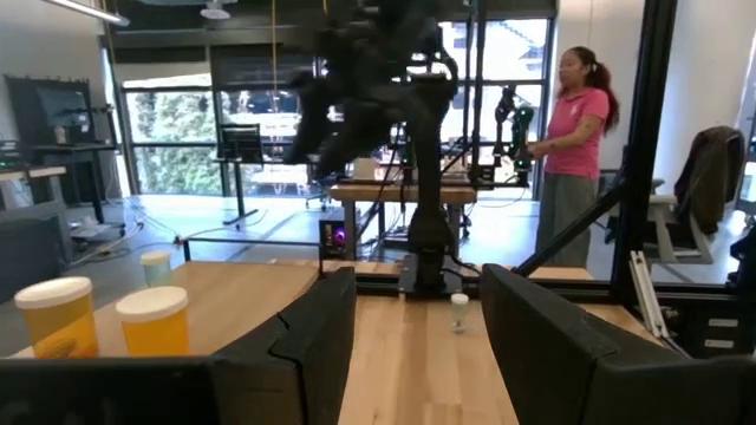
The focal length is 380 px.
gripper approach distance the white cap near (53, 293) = 155 mm
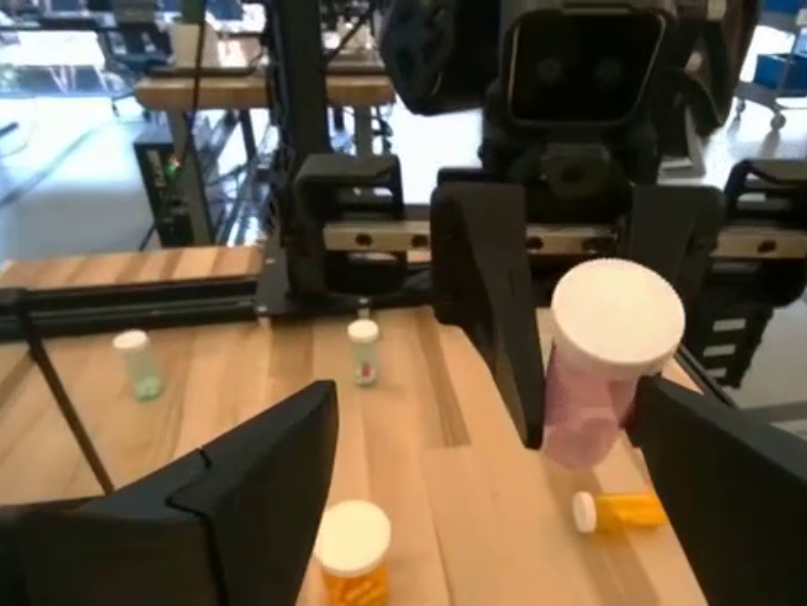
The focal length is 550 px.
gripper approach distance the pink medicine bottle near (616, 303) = 7 mm
